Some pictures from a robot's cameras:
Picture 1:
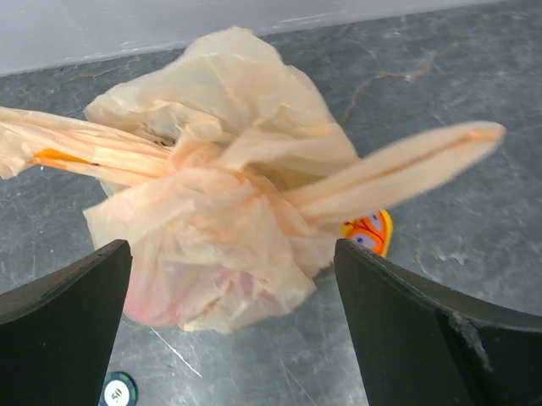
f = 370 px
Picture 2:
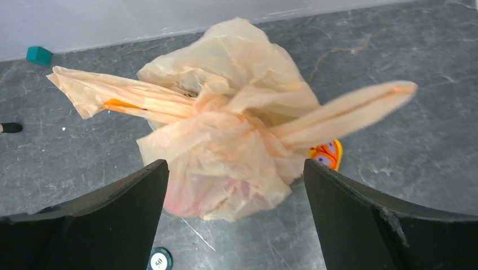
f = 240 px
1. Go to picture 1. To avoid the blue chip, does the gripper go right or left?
right
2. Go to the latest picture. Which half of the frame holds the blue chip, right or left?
left
